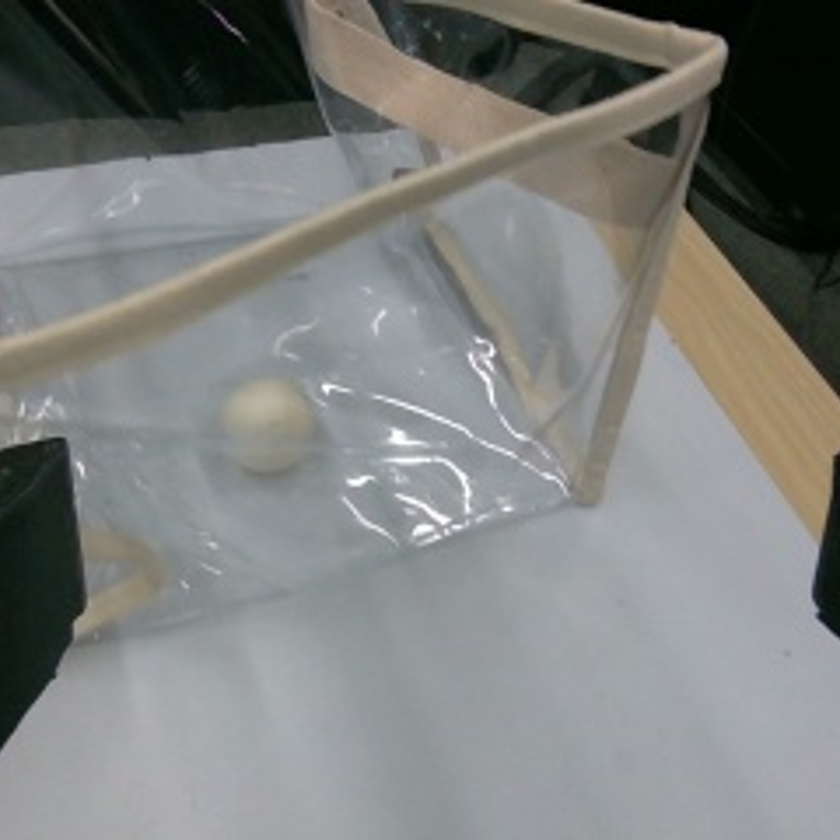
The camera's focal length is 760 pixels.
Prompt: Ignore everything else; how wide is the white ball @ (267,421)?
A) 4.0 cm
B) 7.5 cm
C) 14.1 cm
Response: A

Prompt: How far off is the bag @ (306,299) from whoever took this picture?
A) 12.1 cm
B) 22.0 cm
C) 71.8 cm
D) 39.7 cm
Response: D

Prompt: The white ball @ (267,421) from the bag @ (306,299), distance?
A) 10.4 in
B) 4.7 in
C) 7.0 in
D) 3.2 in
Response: D

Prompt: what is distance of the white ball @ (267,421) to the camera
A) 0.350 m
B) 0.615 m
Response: A

